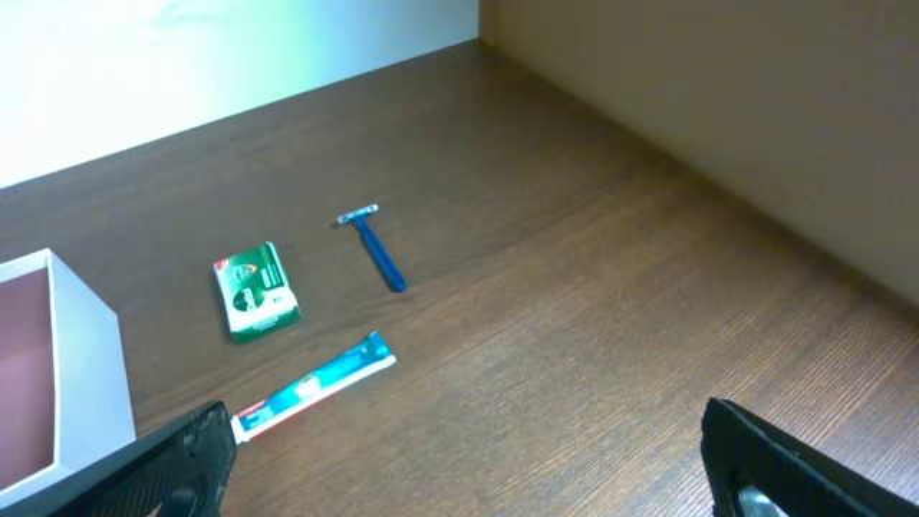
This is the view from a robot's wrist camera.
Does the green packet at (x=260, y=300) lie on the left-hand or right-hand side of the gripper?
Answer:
left
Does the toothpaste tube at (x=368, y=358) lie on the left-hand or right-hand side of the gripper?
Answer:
left
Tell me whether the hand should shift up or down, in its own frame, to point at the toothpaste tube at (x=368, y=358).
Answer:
down
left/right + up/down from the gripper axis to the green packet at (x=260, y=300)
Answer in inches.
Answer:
6.7in to the left and 5.1in down
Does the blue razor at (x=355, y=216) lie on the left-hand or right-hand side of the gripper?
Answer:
left
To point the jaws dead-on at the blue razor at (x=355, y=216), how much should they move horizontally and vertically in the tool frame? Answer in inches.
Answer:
4.3in to the left and 3.8in down
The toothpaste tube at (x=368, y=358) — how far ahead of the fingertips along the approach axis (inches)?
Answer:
roughly 9.5in
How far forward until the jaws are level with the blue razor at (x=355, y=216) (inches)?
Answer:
roughly 15.8in
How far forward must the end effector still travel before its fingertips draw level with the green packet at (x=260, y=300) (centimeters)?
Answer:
roughly 27.8cm
